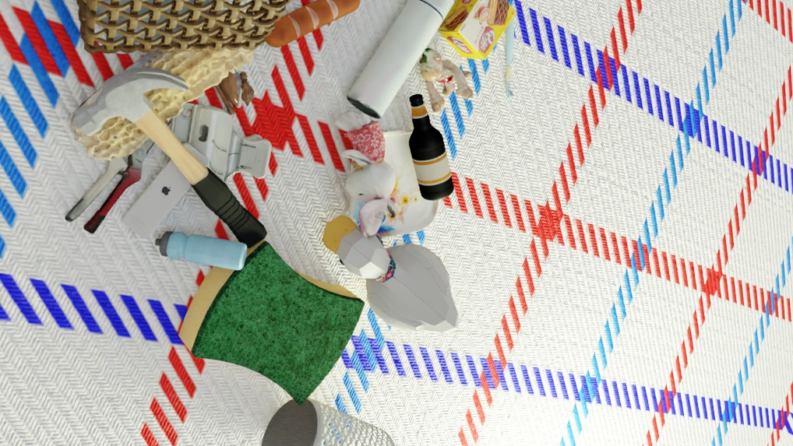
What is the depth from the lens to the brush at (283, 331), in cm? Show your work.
Edges: (203, 281), (337, 361)
Real span across the line of sight ≈ 24.6 cm
Apparent span = √((337 - 203)² + (361 - 281)²) = 156 px
Focal length ≈ 710 px
Depth = focal length · real span / apparent span = 710 · 24.6 / 156 = 112.0 cm
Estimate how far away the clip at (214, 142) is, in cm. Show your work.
Edges: (178, 113), (265, 175)
Real span across the line of sight ≈ 15.4 cm
Apparent span = √((265 - 178)² + (175 - 113)²) = 107 px
Depth = focal length · real span / apparent span = 710 · 15.4 / 107 = 102.2 cm
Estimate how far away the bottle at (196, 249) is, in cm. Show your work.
Edges: (156, 242), (246, 257)
Real span across the line of sight ≈ 13.2 cm
Apparent span = √((246 - 156)² + (257 - 242)²) = 91 px
Depth = focal length · real span / apparent span = 710 · 13.2 / 91 = 103.0 cm
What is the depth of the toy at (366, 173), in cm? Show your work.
Edges: (362, 112), (375, 235)
Real span across the line of sight ≈ 19.5 cm
Apparent span = √((375 - 362)² + (235 - 112)²) = 124 px
Depth = focal length · real span / apparent span = 710 · 19.5 / 124 = 111.7 cm
